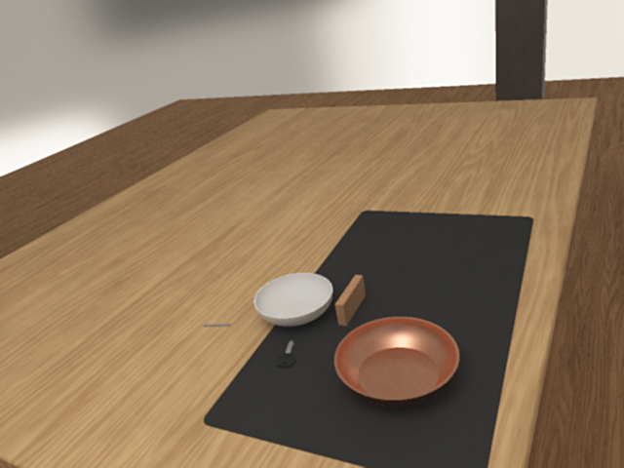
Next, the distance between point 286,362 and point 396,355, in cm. 14.5
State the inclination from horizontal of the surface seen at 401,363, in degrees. 0
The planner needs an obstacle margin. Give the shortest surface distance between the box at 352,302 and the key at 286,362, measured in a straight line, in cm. 7.0
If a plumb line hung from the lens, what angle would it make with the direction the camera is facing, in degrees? 63
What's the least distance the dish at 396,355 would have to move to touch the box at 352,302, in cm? 5.0
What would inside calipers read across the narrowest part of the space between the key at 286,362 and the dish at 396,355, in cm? 6.8
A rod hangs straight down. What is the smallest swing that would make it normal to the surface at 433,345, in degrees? 43
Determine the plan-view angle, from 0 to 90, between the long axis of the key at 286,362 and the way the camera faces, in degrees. 15
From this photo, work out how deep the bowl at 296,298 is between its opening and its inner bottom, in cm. 3.1
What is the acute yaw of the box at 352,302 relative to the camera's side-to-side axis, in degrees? 64
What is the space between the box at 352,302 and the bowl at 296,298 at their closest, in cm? 1.5
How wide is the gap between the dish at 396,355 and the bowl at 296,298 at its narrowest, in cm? 7.1
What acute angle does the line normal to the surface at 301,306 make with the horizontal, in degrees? 90
